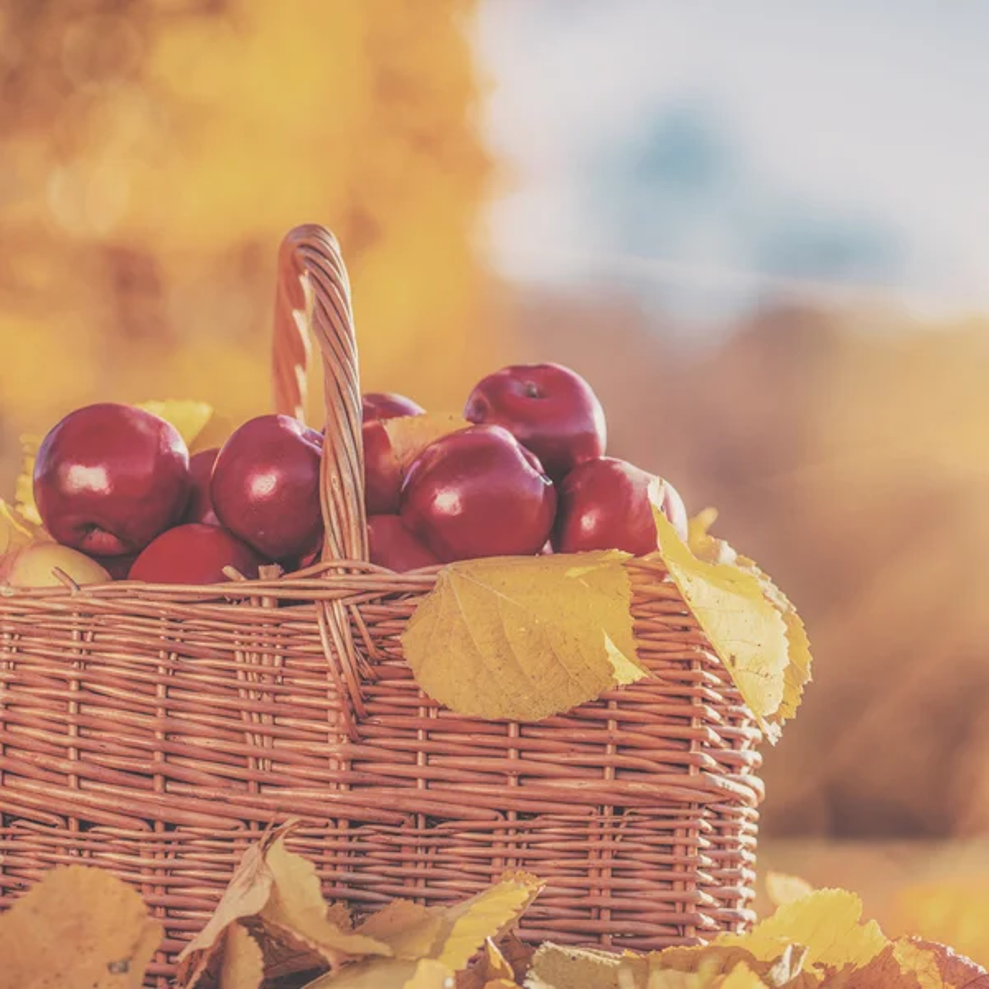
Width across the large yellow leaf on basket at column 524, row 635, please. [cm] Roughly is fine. roughly 10 cm
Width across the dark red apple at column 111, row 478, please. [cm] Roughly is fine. roughly 8 cm
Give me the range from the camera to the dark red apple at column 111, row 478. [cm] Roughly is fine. roughly 95 cm
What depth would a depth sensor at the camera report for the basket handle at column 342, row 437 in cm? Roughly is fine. roughly 88 cm
